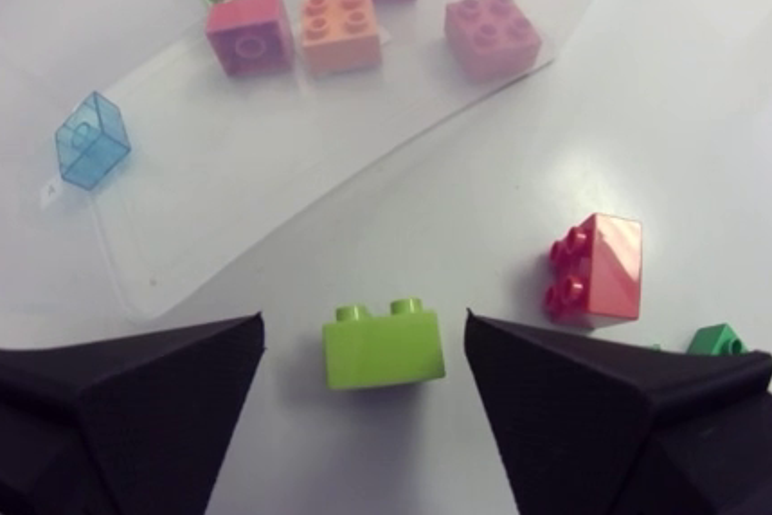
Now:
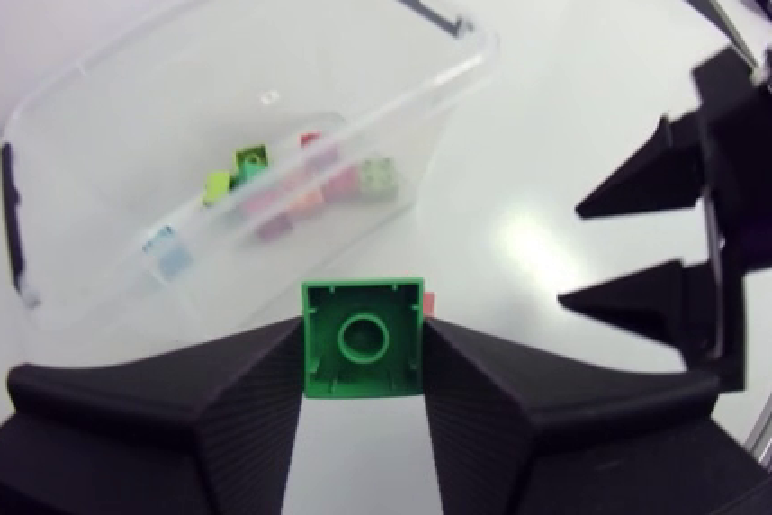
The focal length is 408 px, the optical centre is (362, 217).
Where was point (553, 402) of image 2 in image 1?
on the gripper
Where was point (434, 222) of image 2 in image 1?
[592, 97]
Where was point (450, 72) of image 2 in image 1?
out of view
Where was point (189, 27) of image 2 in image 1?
out of view
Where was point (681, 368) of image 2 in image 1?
out of view
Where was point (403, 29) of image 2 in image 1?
out of view
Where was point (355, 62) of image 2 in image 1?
out of view
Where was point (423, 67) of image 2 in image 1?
out of view
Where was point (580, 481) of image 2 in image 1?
on the gripper
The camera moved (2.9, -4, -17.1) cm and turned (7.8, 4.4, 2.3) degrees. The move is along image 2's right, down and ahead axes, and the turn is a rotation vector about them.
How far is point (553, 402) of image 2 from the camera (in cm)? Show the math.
Match in image 1: it moves with the camera, so can't triangulate
Depth ≈ 4.3 cm
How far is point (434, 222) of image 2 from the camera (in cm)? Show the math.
Match in image 1: (592, 97)
Lens distortion: too large to triangulate
Depth ≈ 34.5 cm
